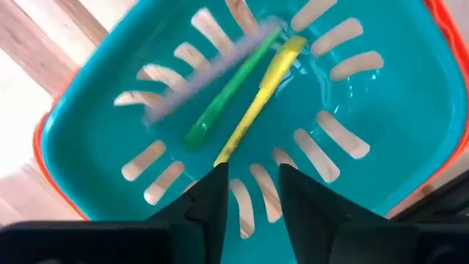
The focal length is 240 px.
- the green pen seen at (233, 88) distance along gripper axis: 11 cm.
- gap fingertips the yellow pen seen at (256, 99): 11 cm.
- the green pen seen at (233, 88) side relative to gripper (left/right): Left.
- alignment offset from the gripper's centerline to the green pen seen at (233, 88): Left 1 cm, up 2 cm.
